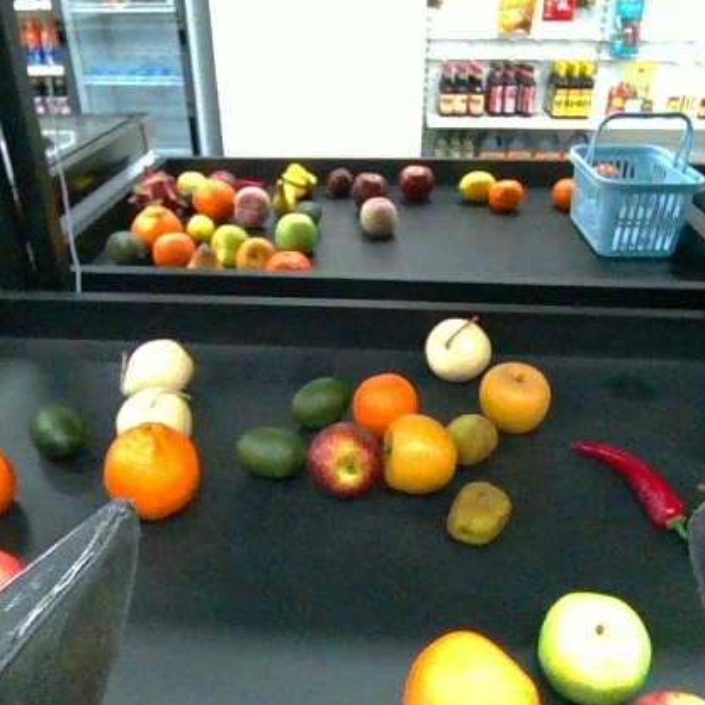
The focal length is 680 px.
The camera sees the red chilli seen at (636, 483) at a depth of 0.76 m.
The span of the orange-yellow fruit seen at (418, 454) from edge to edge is 0.08 m.
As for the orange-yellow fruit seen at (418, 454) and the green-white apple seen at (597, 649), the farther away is the orange-yellow fruit.
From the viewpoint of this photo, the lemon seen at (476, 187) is 2.01 m away.
